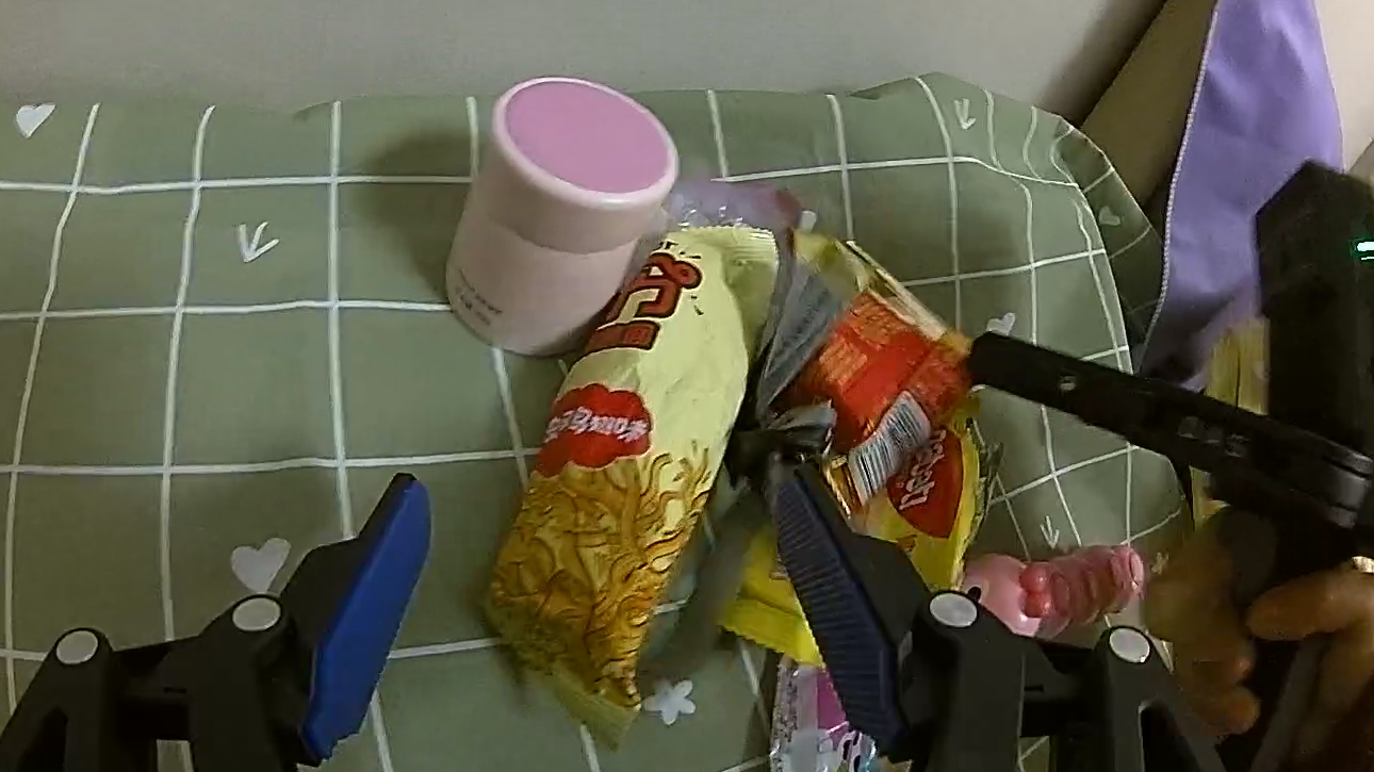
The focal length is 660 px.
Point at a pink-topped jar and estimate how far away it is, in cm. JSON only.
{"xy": [579, 166], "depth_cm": 14.9}
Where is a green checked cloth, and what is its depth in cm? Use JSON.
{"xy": [100, 363], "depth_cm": 14.1}
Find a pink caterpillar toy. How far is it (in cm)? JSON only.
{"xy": [1034, 600], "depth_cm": 15.4}
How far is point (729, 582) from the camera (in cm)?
16.2
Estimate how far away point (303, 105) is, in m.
0.212
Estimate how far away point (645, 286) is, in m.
0.178
